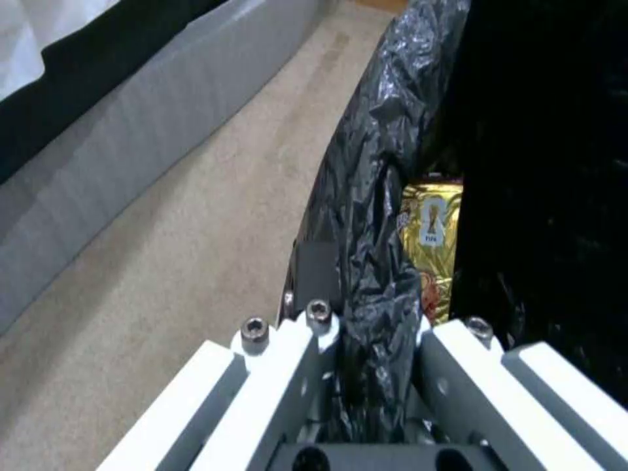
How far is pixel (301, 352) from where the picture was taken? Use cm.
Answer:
8.1 cm
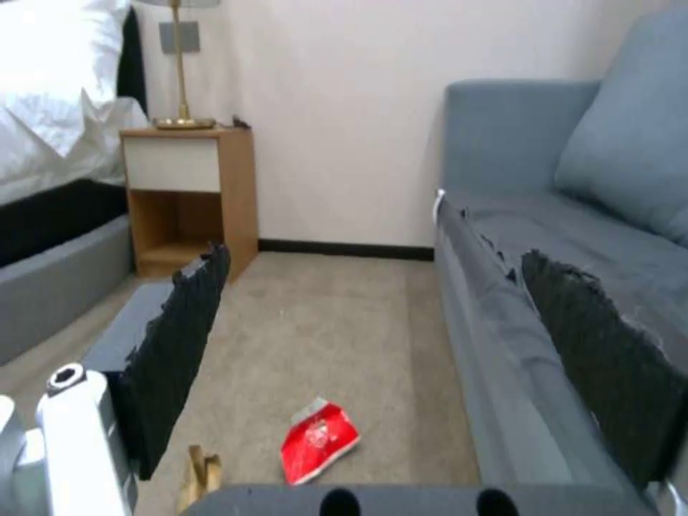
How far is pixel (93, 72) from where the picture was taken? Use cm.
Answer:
131.4 cm
